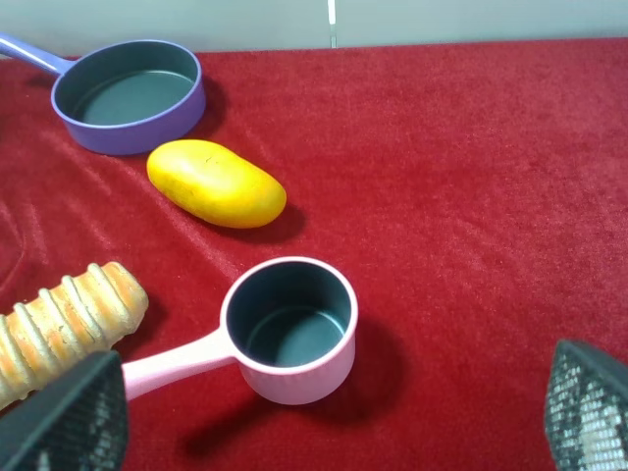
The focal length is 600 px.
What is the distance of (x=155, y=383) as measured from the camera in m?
0.349

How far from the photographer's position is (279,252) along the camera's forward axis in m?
0.480

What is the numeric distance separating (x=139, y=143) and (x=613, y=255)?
1.354 feet

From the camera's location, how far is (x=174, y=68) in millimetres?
637

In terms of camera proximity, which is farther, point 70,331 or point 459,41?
point 459,41

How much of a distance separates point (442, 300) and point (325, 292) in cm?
9.0

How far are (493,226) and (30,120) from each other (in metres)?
0.459

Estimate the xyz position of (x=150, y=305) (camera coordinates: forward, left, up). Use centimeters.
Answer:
(45.4, 12.5, -5.3)

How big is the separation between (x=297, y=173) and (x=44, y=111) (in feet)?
0.917

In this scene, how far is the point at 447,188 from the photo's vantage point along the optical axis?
1.692ft

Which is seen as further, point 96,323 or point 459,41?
point 459,41

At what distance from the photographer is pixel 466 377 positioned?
0.402 meters

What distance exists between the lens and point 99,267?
1.432ft

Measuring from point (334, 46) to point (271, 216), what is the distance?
282 millimetres

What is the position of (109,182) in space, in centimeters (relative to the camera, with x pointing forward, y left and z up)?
(54.3, 18.7, 4.9)

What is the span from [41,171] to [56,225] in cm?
7.5

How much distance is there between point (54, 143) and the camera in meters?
0.581

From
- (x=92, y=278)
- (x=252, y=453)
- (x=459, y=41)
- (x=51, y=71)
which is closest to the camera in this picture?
(x=252, y=453)

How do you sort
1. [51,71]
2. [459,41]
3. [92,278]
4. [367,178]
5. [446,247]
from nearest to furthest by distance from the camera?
1. [92,278]
2. [446,247]
3. [367,178]
4. [51,71]
5. [459,41]

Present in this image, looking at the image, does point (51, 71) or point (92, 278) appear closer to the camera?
point (92, 278)

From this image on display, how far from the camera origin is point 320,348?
41.9 cm

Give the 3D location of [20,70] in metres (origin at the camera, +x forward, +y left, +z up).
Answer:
(0.665, 0.326, 0.183)

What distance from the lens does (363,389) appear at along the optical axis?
40.2 cm
